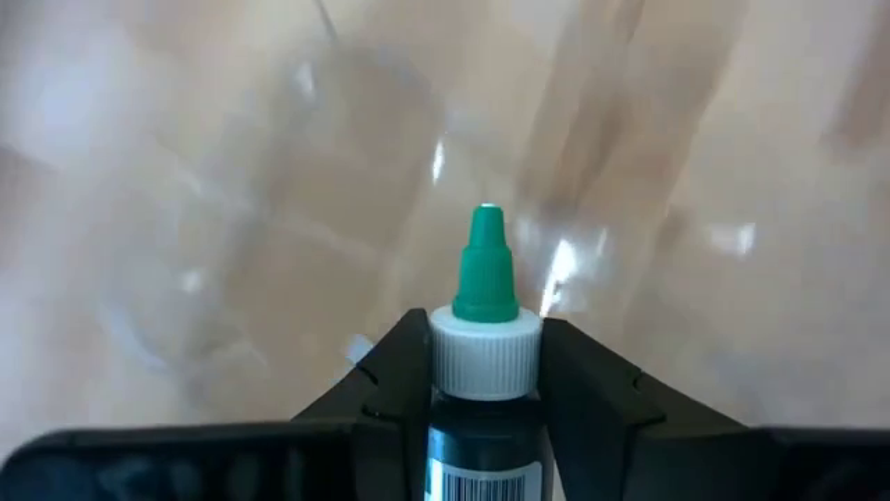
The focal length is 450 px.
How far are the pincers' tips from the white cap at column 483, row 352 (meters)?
About 0.020m from the white cap at column 483, row 352.
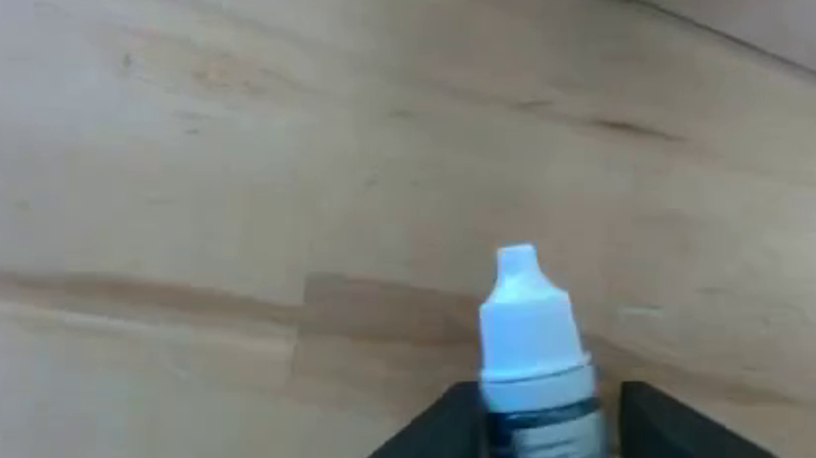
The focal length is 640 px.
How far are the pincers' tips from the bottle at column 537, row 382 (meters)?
About 0.020m from the bottle at column 537, row 382.
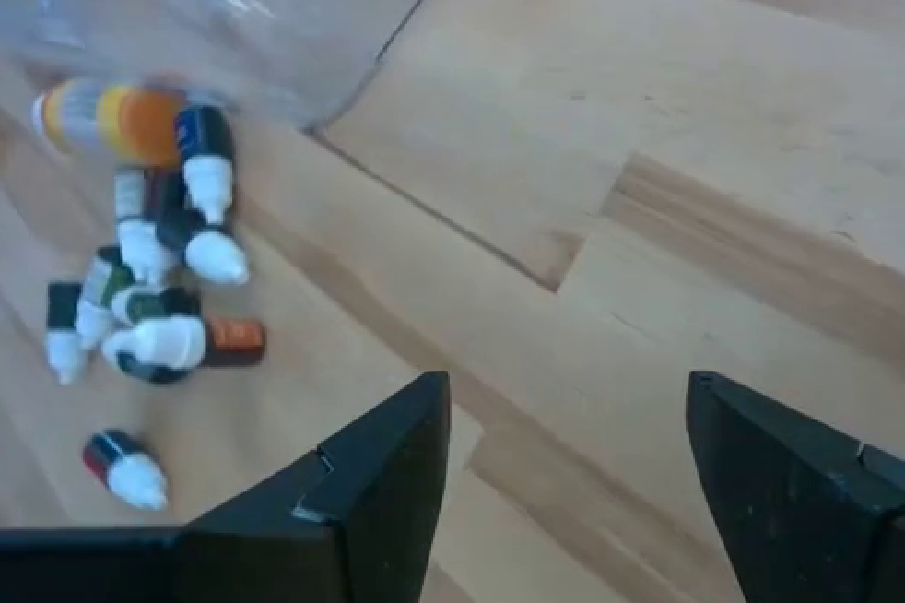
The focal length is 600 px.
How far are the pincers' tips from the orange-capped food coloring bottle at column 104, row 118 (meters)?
About 0.238m from the orange-capped food coloring bottle at column 104, row 118.
